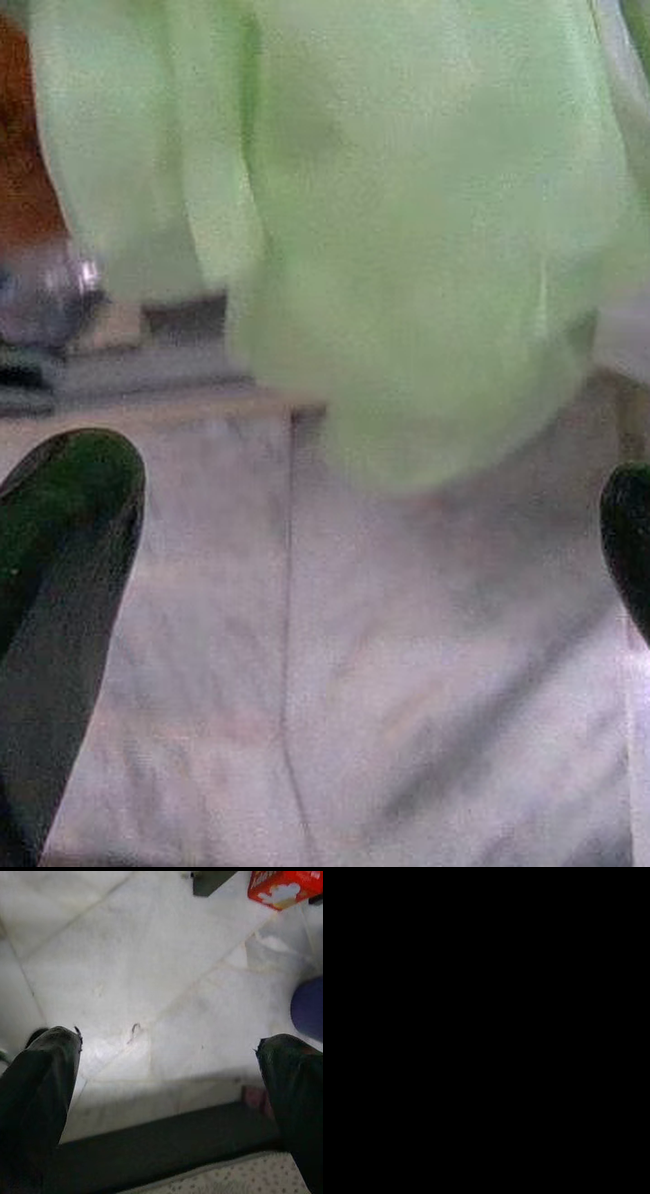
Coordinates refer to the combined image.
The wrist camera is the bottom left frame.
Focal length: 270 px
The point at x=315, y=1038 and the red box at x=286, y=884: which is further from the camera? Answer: point at x=315, y=1038
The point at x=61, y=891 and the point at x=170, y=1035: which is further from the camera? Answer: point at x=170, y=1035
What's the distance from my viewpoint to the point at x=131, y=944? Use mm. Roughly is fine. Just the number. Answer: 602
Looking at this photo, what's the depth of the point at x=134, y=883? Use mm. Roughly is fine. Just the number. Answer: 587
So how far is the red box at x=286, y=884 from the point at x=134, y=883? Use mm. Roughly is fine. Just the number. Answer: 329
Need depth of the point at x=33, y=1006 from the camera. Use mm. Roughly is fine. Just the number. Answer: 553
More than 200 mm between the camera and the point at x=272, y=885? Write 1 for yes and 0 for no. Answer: 1
